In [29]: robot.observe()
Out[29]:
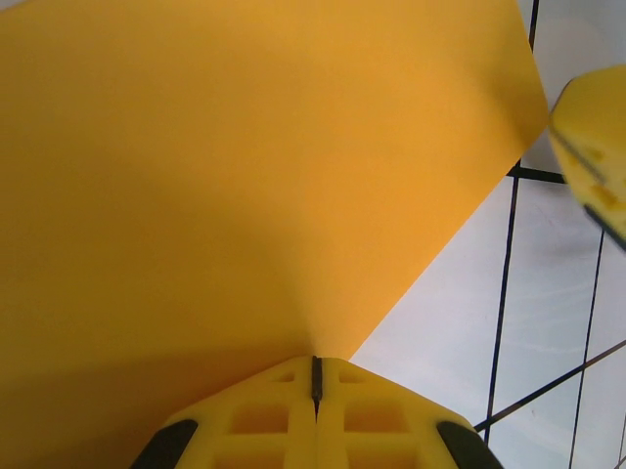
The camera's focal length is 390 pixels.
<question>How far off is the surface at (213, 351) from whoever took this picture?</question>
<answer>Approx. 3 inches.</answer>
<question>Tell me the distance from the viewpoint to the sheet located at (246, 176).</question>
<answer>Approx. 3 inches.</answer>
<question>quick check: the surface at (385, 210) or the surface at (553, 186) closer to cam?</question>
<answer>The surface at (385, 210).</answer>
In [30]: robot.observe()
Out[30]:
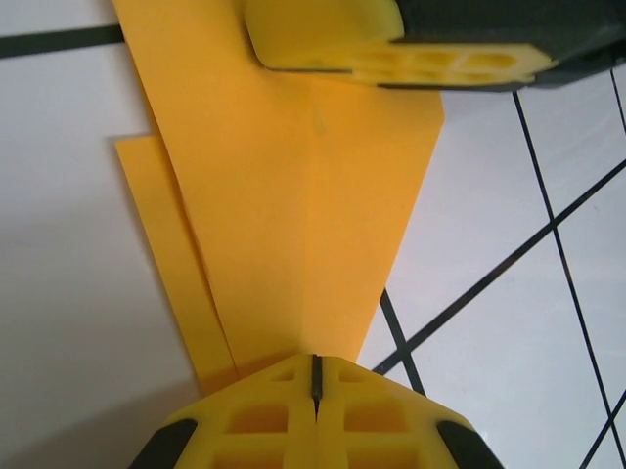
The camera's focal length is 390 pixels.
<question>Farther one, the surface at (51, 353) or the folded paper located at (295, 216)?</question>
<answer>The folded paper located at (295, 216).</answer>
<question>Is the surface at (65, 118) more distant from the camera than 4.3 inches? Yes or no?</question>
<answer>No.</answer>
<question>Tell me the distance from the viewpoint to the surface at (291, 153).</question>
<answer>Approx. 4 inches.</answer>
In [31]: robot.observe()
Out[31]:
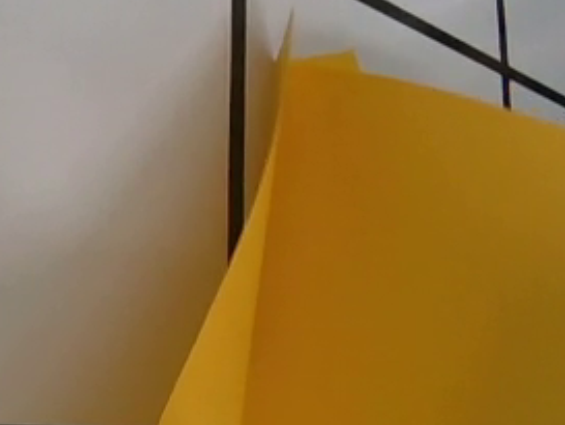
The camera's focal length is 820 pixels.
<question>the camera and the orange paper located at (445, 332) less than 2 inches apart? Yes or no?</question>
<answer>No.</answer>
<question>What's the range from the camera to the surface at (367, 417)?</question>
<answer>Approx. 5 inches.</answer>
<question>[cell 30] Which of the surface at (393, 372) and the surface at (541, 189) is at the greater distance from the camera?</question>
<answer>The surface at (541, 189).</answer>
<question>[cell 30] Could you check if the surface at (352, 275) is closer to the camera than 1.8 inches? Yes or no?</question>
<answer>No.</answer>
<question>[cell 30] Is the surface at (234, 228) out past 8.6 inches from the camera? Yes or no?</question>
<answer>No.</answer>
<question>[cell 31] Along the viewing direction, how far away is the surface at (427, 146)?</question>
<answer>Approx. 6 inches.</answer>
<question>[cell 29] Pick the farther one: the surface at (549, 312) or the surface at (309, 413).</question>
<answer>The surface at (549, 312).</answer>
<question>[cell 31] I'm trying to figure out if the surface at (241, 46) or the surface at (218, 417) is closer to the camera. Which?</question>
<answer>The surface at (218, 417).</answer>
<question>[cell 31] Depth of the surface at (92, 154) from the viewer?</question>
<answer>Approx. 5 inches.</answer>
